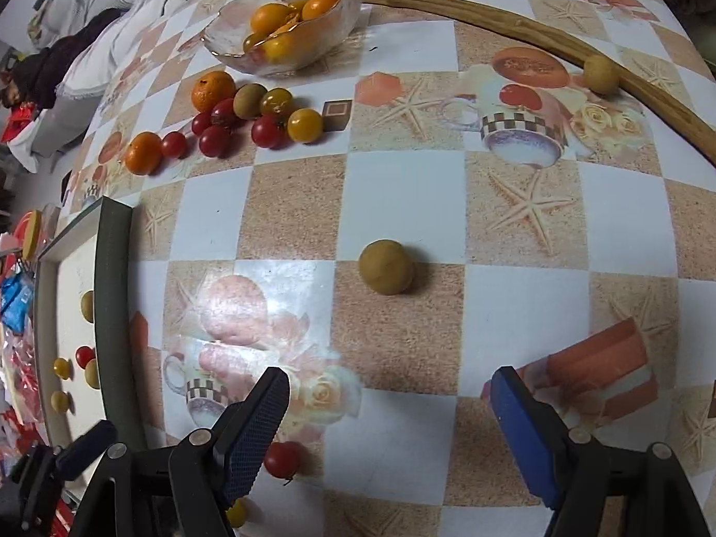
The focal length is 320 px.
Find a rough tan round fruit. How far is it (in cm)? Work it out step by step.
Pixel: (386, 268)
Edge pixels: (369, 243), (401, 291)
Apparent span = sqrt((401 - 369)^2 + (291 - 243)^2) = 58 px
Real span ≈ 2.5 cm
Depth = focal length * real span / apparent span = 320 * 2.5 / 58 = 13.8 cm
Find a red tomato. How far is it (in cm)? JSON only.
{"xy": [282, 457], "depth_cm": 14.3}
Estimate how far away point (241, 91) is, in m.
0.168
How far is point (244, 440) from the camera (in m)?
0.075
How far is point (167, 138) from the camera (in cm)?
18.4
